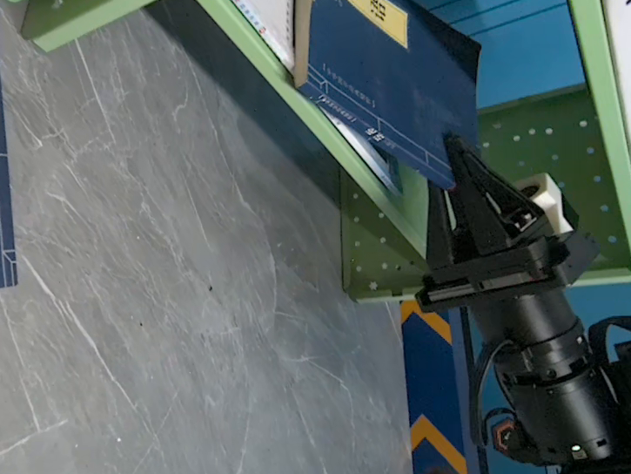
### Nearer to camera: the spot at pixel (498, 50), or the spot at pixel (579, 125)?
The spot at pixel (579, 125).

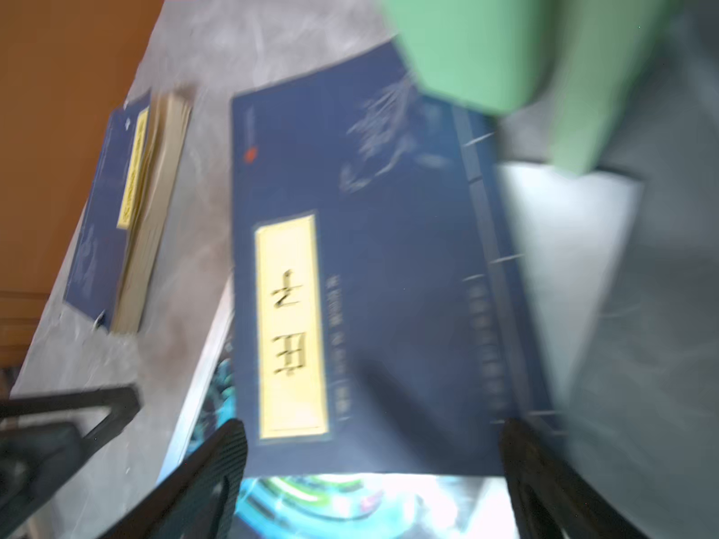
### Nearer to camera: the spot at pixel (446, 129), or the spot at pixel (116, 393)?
The spot at pixel (446, 129).

